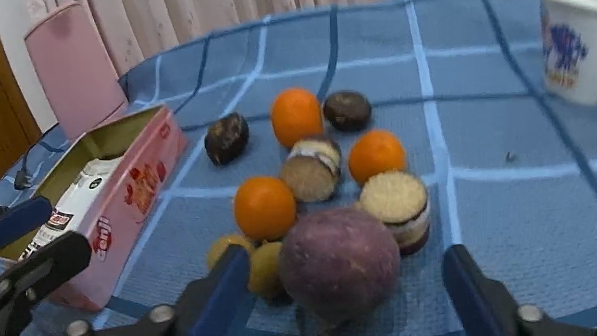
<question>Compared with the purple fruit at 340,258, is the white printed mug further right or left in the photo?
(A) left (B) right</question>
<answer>(B) right</answer>
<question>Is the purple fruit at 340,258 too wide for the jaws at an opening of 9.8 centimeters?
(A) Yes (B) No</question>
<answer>(B) No</answer>
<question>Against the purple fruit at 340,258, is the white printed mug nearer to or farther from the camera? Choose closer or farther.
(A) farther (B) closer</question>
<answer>(A) farther</answer>
